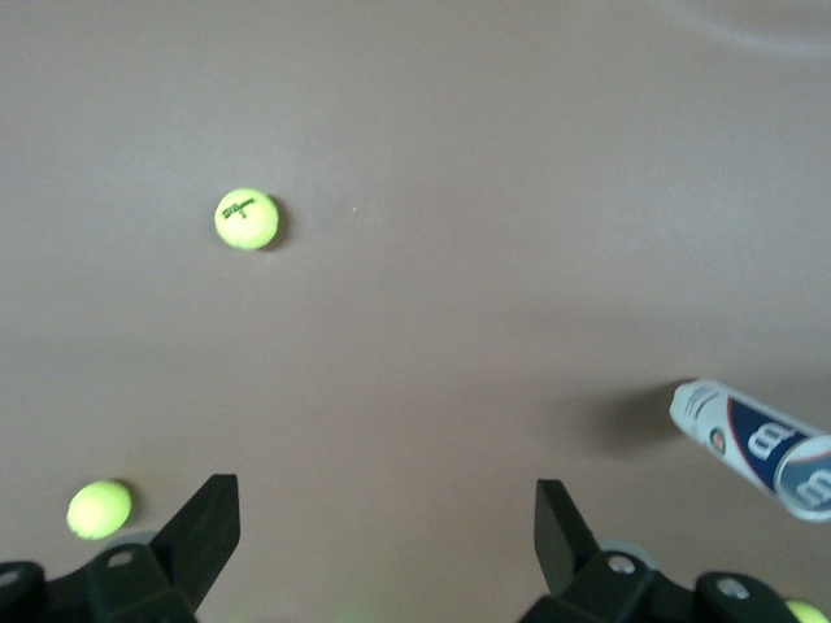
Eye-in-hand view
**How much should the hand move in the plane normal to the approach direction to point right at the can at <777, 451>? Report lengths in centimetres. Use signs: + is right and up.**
[+33.3, -8.4]

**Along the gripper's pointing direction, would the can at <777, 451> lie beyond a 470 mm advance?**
No

